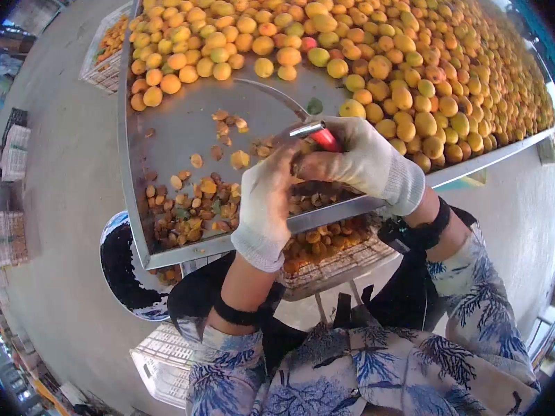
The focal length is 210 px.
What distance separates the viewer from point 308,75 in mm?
380

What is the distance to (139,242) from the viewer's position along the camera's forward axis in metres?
0.333

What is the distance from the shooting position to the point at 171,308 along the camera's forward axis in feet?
0.939

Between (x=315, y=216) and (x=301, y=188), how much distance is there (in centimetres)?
5.7

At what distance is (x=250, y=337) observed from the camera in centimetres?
23.7

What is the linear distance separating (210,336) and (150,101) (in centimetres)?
45.1

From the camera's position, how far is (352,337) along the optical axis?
279 mm

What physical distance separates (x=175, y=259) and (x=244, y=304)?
0.567 feet

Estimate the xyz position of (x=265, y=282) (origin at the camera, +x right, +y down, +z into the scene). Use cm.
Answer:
(-1.4, 8.9, 24.0)

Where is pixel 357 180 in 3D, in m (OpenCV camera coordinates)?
(0.072, -0.025, 0.183)

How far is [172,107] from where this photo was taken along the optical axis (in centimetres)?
37.1

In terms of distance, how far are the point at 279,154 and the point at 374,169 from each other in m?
0.087

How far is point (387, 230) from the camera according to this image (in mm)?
260

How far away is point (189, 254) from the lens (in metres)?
0.326

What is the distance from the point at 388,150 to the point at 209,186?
29.8cm

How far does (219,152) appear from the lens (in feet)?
1.211

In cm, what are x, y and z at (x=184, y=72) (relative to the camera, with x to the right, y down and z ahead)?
(-19.3, -28.4, 34.7)
